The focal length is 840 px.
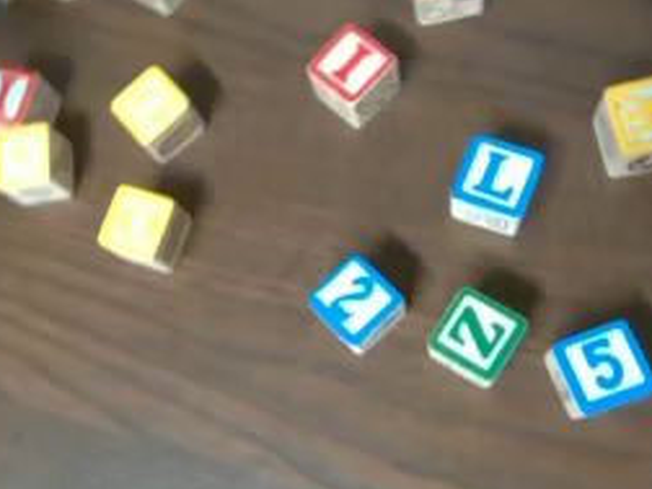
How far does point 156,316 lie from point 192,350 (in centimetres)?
2.5

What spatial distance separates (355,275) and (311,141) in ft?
0.272

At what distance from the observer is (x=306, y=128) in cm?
41.2

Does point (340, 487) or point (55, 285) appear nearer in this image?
point (340, 487)

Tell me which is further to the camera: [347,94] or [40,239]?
[40,239]

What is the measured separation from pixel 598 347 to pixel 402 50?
0.168 metres

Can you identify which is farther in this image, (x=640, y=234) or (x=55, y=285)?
(x=55, y=285)

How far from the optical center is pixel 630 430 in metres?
0.361

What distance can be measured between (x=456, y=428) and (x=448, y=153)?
12.4cm

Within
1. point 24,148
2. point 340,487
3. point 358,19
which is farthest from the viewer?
point 358,19

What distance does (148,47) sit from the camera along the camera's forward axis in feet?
1.427

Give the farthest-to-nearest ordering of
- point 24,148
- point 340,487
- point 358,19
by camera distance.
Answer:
point 358,19 > point 24,148 > point 340,487

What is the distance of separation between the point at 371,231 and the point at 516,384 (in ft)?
0.302

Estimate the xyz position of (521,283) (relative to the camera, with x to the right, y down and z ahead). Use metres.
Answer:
(0.083, 0.017, 0.381)

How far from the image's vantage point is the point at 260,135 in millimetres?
414

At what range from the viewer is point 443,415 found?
371mm

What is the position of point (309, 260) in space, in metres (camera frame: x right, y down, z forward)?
(-0.009, 0.007, 0.396)

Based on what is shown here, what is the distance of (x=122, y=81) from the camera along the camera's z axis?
432mm

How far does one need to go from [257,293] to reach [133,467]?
0.100 m

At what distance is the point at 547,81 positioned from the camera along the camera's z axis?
402 mm

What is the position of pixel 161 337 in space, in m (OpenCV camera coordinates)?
(-0.079, 0.045, 0.396)

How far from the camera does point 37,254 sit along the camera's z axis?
16.32 inches

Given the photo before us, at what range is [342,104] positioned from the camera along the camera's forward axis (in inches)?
15.36
